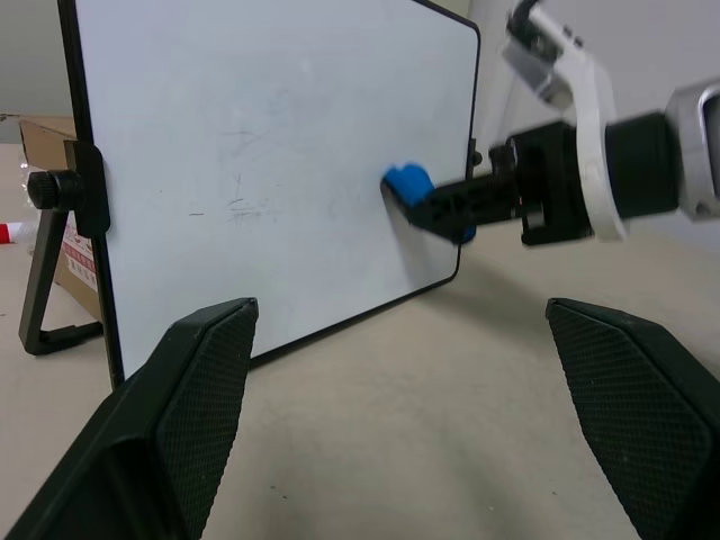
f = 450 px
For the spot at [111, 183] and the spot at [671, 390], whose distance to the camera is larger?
the spot at [111, 183]

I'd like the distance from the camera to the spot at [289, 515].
about 0.155m

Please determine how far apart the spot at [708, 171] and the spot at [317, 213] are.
about 0.158m

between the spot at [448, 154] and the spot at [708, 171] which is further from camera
the spot at [448, 154]

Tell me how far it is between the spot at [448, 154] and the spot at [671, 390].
about 0.252m

